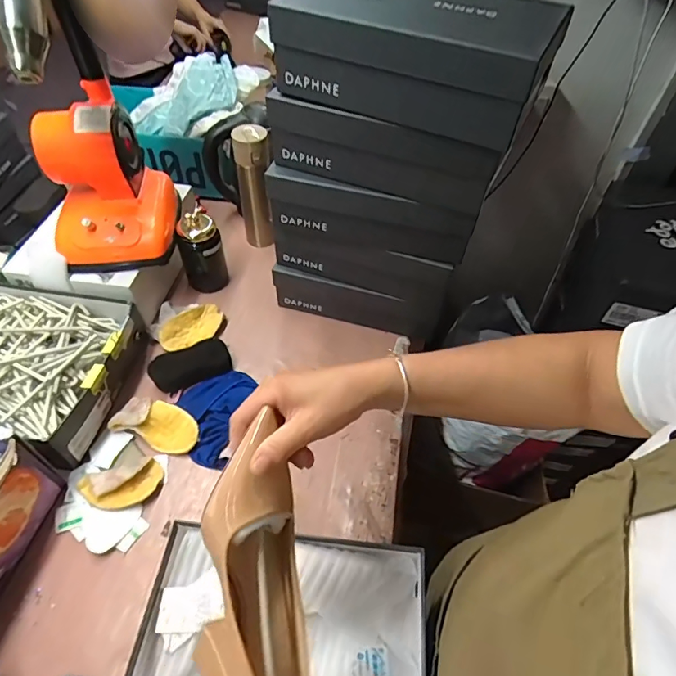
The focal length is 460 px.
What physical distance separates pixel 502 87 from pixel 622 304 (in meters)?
0.438

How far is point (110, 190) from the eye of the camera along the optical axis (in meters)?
0.741

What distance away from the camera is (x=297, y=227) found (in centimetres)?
69.7

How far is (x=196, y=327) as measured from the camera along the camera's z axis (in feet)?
2.675

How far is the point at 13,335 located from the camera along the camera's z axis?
725 millimetres

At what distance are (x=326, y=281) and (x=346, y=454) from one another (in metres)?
0.292

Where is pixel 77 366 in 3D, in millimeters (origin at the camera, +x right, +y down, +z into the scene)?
(-402, 44, 705)

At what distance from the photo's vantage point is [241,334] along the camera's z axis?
2.710ft

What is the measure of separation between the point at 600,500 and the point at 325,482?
1.421 feet

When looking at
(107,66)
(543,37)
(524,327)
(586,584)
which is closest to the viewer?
(586,584)

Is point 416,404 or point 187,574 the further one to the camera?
point 187,574

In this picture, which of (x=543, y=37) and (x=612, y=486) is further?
(x=543, y=37)

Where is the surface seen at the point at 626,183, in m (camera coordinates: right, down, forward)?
(0.549, -0.293, 0.870)

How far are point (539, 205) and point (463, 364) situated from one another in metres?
0.668

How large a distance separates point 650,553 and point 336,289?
611 millimetres

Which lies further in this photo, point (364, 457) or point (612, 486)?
point (364, 457)

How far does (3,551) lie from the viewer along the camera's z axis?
0.548m

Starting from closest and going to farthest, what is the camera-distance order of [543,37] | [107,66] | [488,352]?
[488,352]
[543,37]
[107,66]

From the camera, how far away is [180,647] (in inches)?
18.76

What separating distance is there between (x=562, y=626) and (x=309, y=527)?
1.310 feet

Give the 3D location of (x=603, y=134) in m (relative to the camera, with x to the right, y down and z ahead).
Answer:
(0.535, -0.410, 0.921)

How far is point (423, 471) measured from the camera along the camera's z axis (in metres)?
1.026

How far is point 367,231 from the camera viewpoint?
26.15 inches
